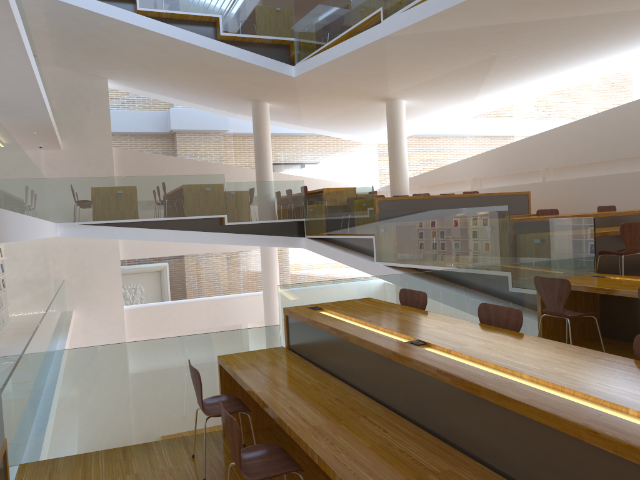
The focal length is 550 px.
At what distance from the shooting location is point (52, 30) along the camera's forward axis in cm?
1094

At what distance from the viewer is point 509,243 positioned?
6352 millimetres

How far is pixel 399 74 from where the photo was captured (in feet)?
33.5

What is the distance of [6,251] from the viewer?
13055 mm

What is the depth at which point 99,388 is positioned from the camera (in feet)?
13.1

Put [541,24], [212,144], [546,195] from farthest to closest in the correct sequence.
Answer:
[212,144] > [546,195] > [541,24]

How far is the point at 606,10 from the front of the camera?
7092 millimetres

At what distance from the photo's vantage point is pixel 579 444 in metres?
1.71

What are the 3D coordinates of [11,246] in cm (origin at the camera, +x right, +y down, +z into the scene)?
(-729, 16, 1309)

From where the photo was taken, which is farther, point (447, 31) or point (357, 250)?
point (357, 250)

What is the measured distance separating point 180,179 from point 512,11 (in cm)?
618

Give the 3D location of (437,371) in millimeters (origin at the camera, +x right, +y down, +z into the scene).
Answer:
(506, 568, 2394)

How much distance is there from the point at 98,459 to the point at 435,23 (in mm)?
6573

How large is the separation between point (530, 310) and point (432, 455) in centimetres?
327

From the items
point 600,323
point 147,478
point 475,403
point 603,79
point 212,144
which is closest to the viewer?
point 475,403

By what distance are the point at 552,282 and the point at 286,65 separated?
7.92 meters

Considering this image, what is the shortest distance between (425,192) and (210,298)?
21.4 feet

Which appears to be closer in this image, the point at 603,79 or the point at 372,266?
the point at 372,266

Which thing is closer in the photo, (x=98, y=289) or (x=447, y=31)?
(x=447, y=31)

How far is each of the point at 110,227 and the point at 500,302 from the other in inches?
282

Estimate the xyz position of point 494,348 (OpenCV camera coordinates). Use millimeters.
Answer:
(844, 524, 2679)

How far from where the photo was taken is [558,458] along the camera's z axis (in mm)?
1800

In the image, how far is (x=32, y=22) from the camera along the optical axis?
1049 centimetres
